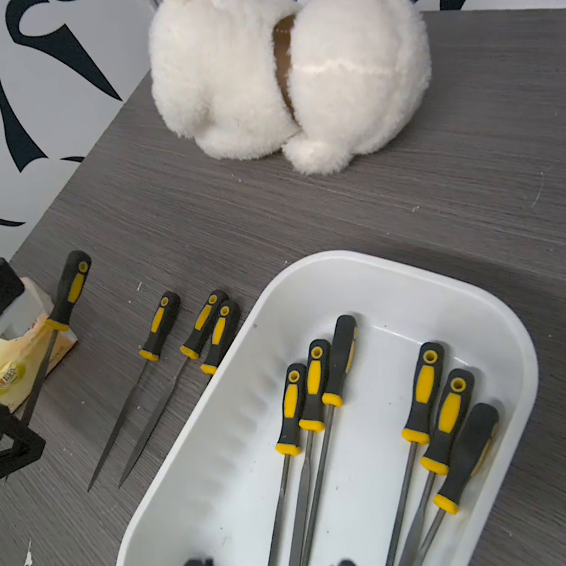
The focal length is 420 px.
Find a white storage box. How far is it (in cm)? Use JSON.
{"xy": [348, 264], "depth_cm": 26.7}
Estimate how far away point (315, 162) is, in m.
0.370
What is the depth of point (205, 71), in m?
0.340
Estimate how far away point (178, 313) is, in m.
0.400
